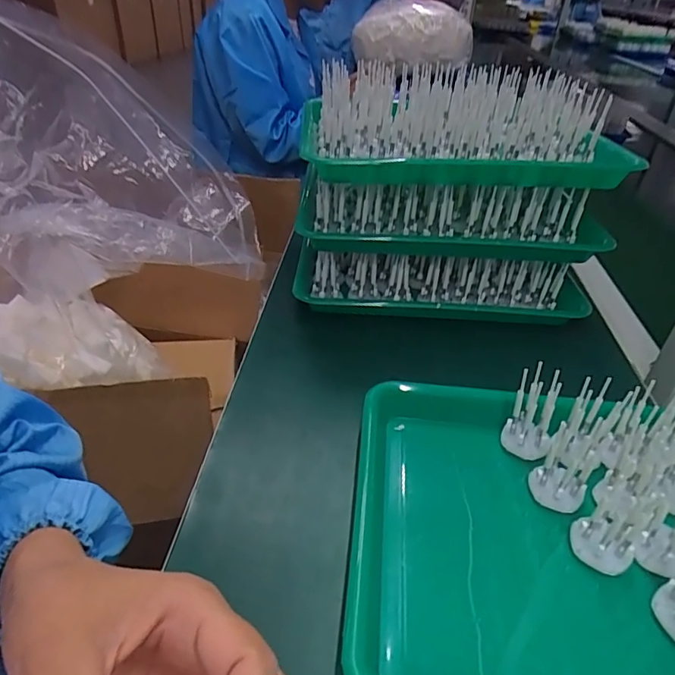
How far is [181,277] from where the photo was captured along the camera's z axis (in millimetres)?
824

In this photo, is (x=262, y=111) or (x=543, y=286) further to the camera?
(x=262, y=111)

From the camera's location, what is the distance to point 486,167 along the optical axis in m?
0.456

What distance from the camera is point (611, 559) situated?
1.060 ft

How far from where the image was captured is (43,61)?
49.8 centimetres

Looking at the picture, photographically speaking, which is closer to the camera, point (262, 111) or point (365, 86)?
point (365, 86)

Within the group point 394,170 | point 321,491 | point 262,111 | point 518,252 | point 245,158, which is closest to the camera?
point 394,170

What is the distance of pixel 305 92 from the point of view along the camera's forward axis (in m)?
1.221

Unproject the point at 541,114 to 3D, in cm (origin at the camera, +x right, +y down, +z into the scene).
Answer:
(21.6, -23.7, 52.5)

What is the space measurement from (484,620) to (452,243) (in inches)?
13.88

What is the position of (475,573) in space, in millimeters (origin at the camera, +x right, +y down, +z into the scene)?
(126, 216, 453)

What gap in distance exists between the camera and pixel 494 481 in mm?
435

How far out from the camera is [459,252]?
20.16 inches

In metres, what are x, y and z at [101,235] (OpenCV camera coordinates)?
(-0.258, -0.111, 0.539)

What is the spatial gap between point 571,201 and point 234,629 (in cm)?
51.1

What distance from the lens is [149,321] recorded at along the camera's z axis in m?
0.869

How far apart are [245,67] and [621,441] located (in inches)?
41.46

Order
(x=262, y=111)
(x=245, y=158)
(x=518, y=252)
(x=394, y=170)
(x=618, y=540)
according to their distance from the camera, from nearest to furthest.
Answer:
(x=618, y=540), (x=394, y=170), (x=518, y=252), (x=262, y=111), (x=245, y=158)

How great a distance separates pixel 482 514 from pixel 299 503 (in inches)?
9.00

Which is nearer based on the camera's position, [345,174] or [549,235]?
[345,174]

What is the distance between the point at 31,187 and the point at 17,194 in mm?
17

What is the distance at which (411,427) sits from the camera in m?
0.442
